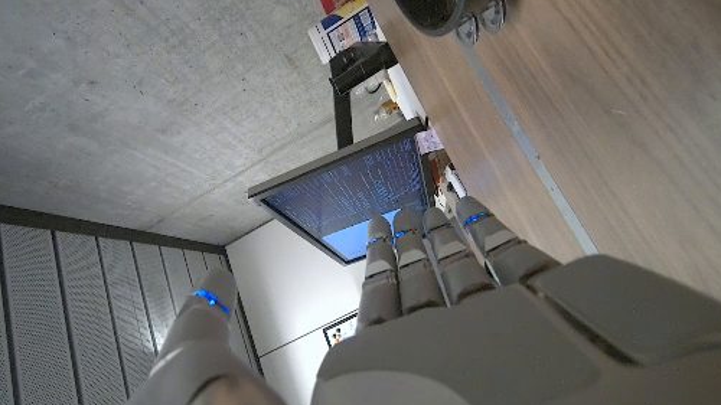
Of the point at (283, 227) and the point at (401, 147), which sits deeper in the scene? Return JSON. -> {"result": "point at (283, 227)"}
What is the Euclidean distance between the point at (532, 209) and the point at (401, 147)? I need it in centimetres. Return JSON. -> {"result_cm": 35.1}
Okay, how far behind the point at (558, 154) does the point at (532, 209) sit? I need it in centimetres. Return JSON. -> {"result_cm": 8.1}
